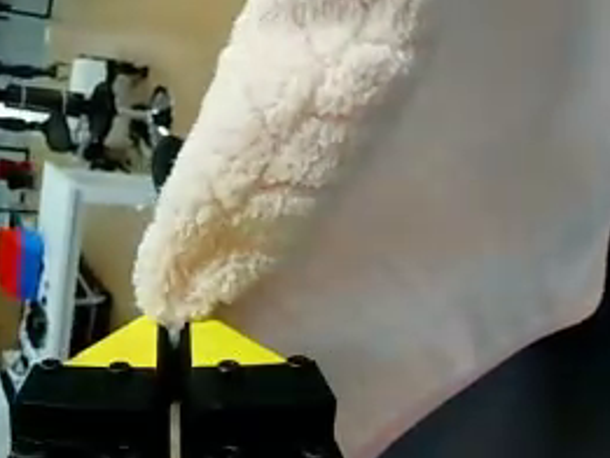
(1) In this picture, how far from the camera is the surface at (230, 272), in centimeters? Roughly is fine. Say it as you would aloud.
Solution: twelve centimetres
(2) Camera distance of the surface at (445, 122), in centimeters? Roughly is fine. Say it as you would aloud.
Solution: thirteen centimetres
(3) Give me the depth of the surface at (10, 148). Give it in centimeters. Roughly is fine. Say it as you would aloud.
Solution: three hundred eighty-one centimetres
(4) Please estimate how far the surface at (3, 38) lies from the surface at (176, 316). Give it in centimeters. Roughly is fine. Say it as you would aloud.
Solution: four hundred sixty-eight centimetres
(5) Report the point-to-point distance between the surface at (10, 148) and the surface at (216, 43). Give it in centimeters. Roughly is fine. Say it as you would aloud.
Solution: two hundred eighty-eight centimetres
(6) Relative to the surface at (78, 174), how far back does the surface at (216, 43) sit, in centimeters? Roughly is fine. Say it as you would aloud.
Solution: forty-six centimetres
